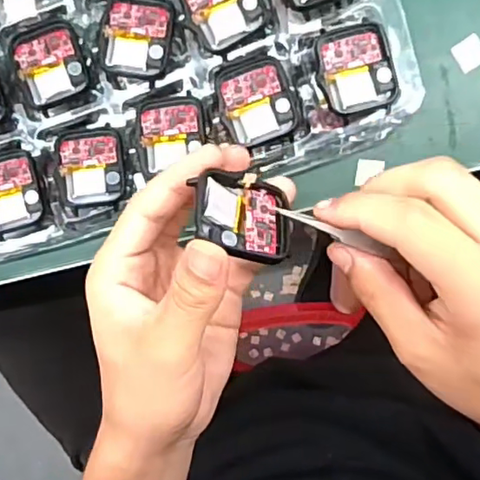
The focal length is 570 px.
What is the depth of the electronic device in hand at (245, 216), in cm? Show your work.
Edge pixels: (194, 222), (290, 222)
True size: about 4.1 cm
Size in the image = 290 - 194 = 96 px
Distance = focal length * true size / size in the image = 570 * 4.1 / 96 = 24.3 cm
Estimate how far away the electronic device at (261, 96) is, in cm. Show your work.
Edge pixels: (242, 61), (269, 142)
True size: about 4.5 cm
Size in the image = sqrt((269 - 242)^2 + (142 - 61)^2) = 85 px
Distance = focal length * true size / size in the image = 570 * 4.5 / 85 = 30.2 cm
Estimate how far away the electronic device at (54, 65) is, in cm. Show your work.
Edge pixels: (32, 29), (61, 104)
True size: about 4.4 cm
Size in the image = sqrt((61 - 32)^2 + (104 - 29)^2) = 80 px
Distance = focal length * true size / size in the image = 570 * 4.4 / 80 = 31.4 cm
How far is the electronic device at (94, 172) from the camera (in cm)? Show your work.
Edge pixels: (79, 130), (79, 216)
True size: about 4.8 cm
Size in the image = 216 - 130 = 86 px
Distance = focal length * true size / size in the image = 570 * 4.8 / 86 = 31.8 cm
